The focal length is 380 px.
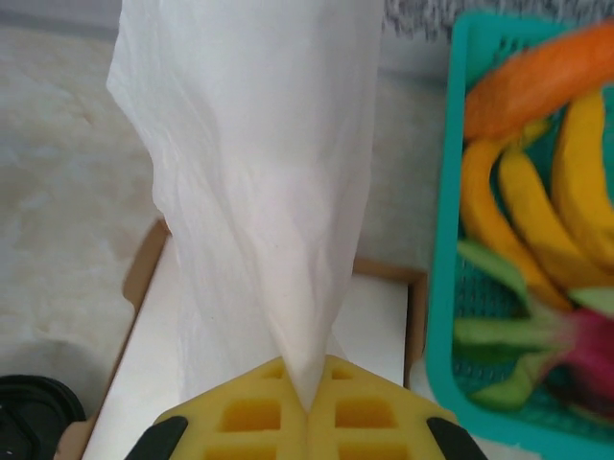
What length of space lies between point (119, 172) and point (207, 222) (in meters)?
0.272

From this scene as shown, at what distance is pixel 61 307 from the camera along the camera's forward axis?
30.5cm

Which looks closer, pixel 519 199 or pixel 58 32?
pixel 519 199

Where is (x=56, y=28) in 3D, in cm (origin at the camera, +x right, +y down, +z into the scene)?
(-30.3, -24.9, 45.1)

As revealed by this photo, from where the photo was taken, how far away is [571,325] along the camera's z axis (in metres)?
0.245

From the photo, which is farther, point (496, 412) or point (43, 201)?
point (43, 201)

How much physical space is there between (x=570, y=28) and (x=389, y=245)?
0.839ft

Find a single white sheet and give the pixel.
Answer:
(259, 173)

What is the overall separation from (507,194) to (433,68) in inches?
7.87

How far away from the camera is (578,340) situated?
24.0 centimetres

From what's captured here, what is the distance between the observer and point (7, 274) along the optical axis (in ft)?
1.030

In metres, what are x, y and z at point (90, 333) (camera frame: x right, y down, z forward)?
(-0.172, 0.079, 0.297)

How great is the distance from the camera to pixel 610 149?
1.297ft

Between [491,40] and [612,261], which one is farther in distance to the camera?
[491,40]

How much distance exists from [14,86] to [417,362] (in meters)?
0.492

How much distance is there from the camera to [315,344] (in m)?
0.076

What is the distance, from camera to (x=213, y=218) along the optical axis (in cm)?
13.8

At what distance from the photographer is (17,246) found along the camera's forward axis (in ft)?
1.066
